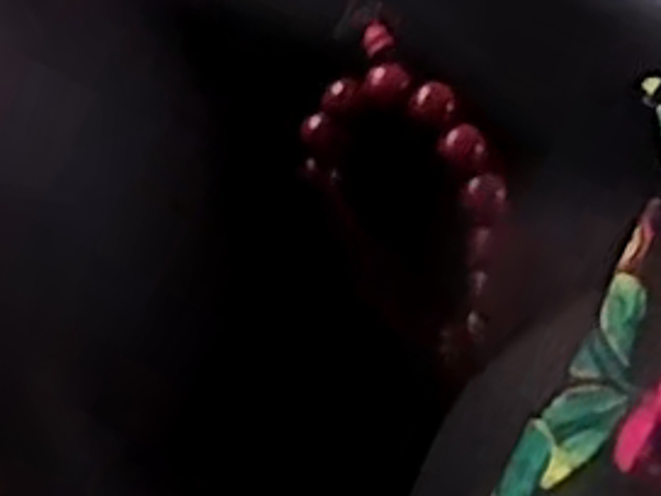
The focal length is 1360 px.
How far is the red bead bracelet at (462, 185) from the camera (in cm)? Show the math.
Opposite edges: (322, 88), (479, 357)
True span ≈ 9.4 cm
Apparent span = √((479 - 322)² + (357 - 88)²) = 311 px
Depth = focal length · true span / apparent span = 1360 · 9.4 / 311 = 41.1 cm
